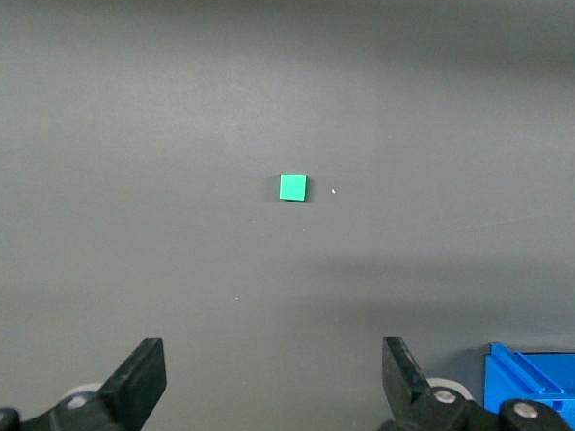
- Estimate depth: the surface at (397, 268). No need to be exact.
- ~567 millimeters
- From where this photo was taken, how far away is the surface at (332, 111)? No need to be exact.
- ~546 millimeters
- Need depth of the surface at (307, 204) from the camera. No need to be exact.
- ~563 millimeters
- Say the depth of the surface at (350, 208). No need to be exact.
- ~561 millimeters
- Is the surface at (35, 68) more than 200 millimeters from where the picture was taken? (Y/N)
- Y
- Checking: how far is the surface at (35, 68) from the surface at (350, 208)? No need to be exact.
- ~510 millimeters
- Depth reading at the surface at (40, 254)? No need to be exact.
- ~592 millimeters
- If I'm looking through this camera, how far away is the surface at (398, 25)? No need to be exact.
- ~528 millimeters
